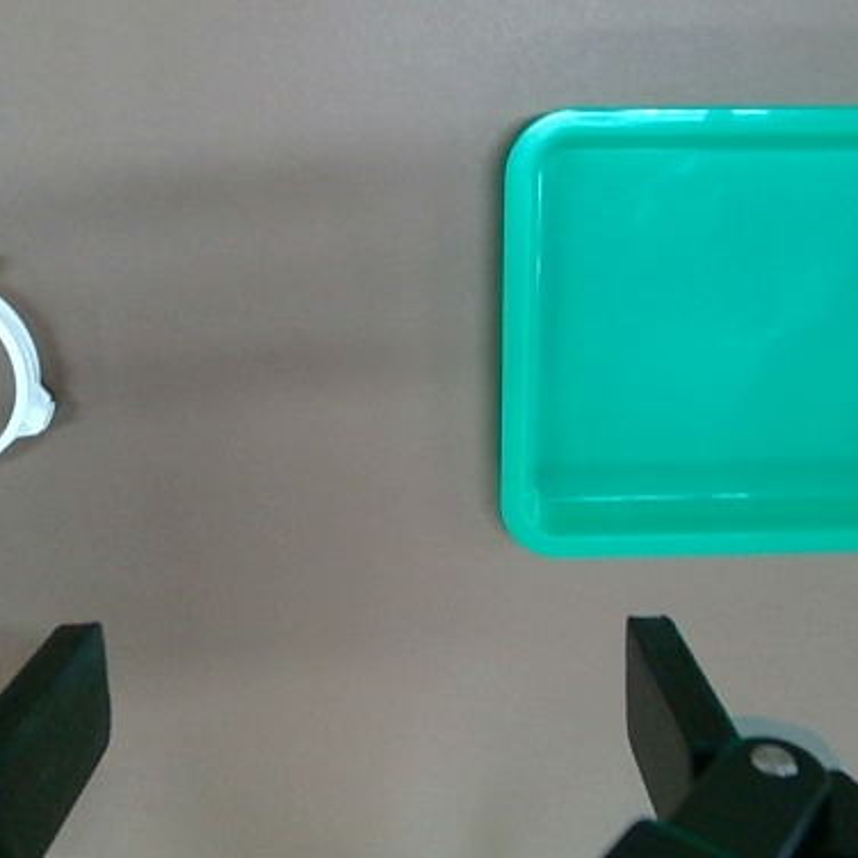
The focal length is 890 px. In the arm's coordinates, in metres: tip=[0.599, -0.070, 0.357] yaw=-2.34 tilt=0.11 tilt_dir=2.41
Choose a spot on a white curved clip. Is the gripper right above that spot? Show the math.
White curved clip: pixel (33, 414)
Spot straight below the gripper: (397, 278)
Offset right in the picture ~ -0.214 m
Offset up in the picture ~ -0.075 m
Picture right, in the arm's axes = (cos(yaw), sin(yaw)) = (cos(-2.34), sin(-2.34)) = (-0.696, -0.718)
Picture up, in the arm's axes = (-sin(yaw), cos(yaw)) = (0.718, -0.696)
Move = offset right * picture right + offset up * picture up = -0.214 * (-0.696, -0.718) + (-0.075) * (0.718, -0.696) = (0.095, 0.206) m
Target = tip + move = (0.599, -0.070) + (0.095, 0.206) = (0.694, 0.136) m
Length of the move = sqrt(0.095**2 + 0.206**2) = 0.227 m
Lined up (within 0.02 m)? 0.227 >= 0.02, so no
